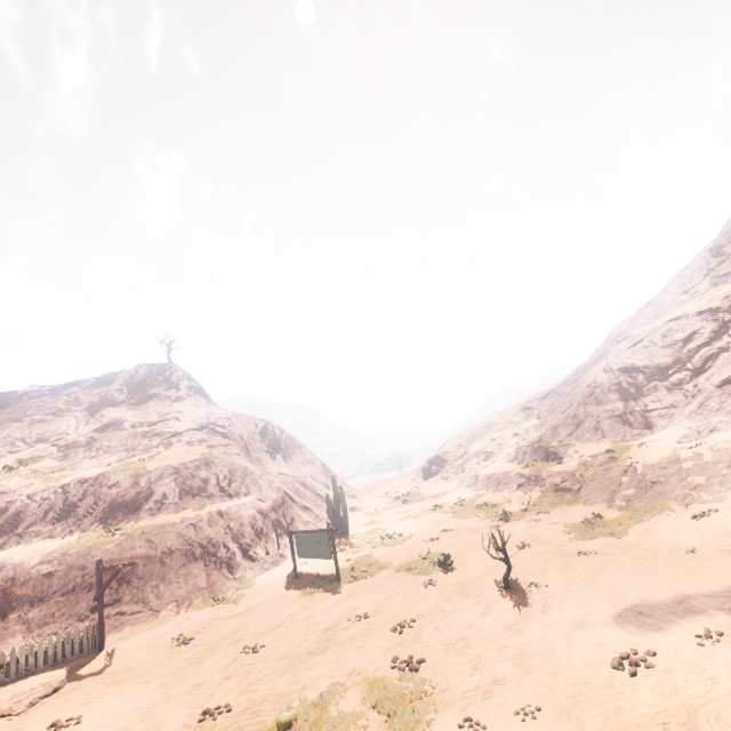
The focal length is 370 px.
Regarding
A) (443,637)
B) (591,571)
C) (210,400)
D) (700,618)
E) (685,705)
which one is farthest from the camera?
(210,400)

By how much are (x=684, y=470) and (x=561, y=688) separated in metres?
13.3

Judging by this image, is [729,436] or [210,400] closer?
[729,436]

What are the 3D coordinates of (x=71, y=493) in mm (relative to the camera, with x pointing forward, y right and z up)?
(21953, -17665, -7718)

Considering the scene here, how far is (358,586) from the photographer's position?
585 inches

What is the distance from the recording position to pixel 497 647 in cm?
876

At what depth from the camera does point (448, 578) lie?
44.9 feet

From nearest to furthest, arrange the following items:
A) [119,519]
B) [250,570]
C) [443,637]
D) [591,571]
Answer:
[443,637]
[591,571]
[250,570]
[119,519]

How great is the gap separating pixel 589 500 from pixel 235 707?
18.2 metres

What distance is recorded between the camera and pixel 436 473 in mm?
46000

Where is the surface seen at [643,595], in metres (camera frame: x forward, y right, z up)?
(9.39, 7.15, -5.91)

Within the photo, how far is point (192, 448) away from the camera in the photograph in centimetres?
2822

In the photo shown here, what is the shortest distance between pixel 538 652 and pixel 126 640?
1435 cm

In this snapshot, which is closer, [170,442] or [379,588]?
[379,588]

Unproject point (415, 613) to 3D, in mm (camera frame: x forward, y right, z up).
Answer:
(11375, 1546, -7731)

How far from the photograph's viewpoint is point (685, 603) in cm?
846

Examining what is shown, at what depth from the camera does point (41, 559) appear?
16.3 meters

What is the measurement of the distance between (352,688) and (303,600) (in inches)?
271

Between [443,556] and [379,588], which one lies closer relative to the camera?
[379,588]

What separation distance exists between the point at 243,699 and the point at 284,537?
13.9 metres

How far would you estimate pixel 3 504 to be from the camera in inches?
832

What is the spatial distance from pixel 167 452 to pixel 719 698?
96.2ft

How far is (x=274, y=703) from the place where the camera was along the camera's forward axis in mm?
8414
